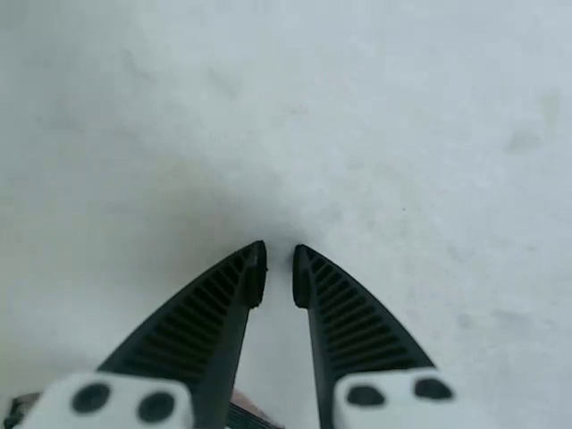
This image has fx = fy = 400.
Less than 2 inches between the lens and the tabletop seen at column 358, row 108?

No

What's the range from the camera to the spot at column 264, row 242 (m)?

~0.140 meters

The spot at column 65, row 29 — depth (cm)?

~12.1 centimeters

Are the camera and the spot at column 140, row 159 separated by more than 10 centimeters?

Yes

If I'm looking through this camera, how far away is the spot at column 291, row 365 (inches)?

~6.1 inches

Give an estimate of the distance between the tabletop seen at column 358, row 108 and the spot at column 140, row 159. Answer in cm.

~7.2 centimeters

